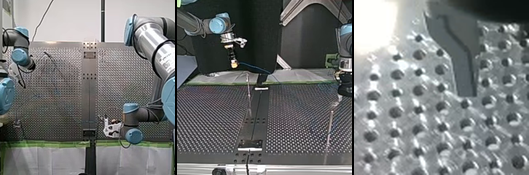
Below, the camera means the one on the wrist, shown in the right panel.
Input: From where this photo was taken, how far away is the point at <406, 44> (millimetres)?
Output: 342 mm
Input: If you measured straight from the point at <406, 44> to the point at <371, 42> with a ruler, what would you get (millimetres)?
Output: 25 mm
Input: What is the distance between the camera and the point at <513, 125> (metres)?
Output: 0.294 m
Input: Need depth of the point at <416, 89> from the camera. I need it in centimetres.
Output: 32.0 cm
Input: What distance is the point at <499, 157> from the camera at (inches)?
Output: 11.2 in
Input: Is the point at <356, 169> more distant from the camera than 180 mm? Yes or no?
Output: yes
